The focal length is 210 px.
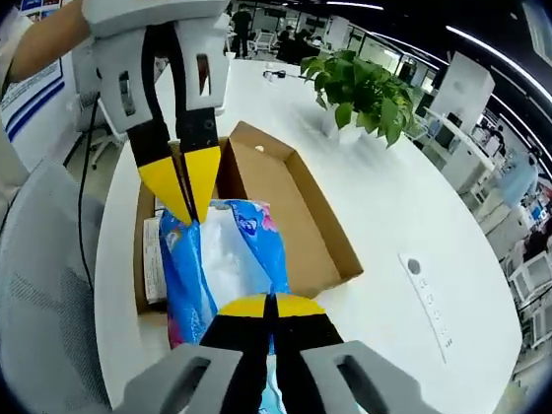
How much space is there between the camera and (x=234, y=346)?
0.201ft

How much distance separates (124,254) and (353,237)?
1.369 ft

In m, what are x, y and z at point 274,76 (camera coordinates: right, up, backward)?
(-0.004, 0.696, -0.952)

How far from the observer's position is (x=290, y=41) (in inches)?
92.34

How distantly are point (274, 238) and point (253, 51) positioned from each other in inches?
211.33

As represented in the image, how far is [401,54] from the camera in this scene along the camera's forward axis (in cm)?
379.8

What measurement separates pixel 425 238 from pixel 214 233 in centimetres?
52.4

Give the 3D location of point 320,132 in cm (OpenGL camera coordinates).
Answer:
(14.9, 24.6, -64.7)

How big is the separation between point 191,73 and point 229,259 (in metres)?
0.117

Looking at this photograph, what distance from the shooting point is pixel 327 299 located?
0.978ft

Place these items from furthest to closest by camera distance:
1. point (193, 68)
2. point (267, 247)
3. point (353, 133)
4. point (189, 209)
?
point (353, 133), point (267, 247), point (189, 209), point (193, 68)

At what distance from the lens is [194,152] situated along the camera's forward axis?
103 millimetres

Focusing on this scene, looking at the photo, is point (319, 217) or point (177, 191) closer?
point (177, 191)

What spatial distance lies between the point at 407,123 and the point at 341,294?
52.6 cm

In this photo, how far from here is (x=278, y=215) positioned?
30.6cm

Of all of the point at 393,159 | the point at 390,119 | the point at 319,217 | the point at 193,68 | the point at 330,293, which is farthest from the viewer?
the point at 393,159

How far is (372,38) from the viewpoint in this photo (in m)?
3.970

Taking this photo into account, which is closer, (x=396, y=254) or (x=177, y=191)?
(x=177, y=191)

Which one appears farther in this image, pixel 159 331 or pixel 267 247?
pixel 159 331

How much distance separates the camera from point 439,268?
37.6 cm

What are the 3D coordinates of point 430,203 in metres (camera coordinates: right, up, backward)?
(0.501, 0.008, -0.539)

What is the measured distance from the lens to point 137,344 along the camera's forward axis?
0.620 feet
